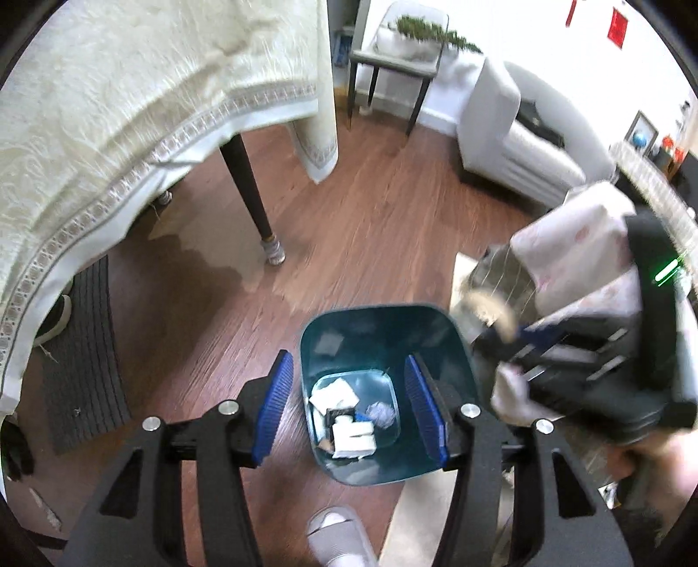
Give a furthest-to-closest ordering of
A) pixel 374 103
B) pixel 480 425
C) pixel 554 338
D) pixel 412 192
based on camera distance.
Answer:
pixel 374 103
pixel 412 192
pixel 554 338
pixel 480 425

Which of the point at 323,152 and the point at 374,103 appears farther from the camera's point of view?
the point at 374,103

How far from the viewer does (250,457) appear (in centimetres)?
6.2

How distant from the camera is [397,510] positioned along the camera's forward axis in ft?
1.373

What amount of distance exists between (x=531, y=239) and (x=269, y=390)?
41.9 centimetres

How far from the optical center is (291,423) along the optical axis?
0.503m

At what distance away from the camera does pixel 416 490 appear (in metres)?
0.448

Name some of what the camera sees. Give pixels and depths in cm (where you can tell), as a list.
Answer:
- roll [486,305]: 46.2 cm
- grey armchair [511,143]: 79.9 cm
- dark leg [250,200]: 50.9 cm
- cream cloth [131,109]
- teal trash bin [440,345]: 38.8 cm

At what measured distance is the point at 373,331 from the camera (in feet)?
1.384

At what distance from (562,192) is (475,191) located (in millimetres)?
434

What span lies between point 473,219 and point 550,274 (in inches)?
28.21

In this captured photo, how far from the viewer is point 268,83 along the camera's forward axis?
9.48 inches

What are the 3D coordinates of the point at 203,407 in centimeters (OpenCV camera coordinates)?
(-31.3, 25.9, 48.4)

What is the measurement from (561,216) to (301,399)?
590mm

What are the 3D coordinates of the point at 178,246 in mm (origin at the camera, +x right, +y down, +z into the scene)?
(-508, -128, 689)

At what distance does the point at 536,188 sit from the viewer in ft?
2.968

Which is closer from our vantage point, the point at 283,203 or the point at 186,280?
the point at 186,280

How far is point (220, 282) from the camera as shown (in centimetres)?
65.0
